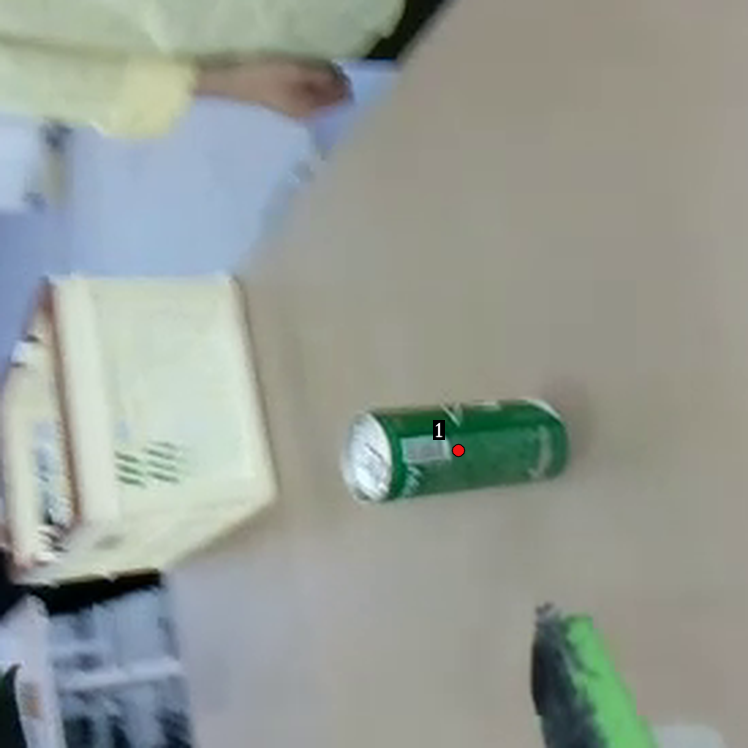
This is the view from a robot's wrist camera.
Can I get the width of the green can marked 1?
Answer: approximately 4.8cm
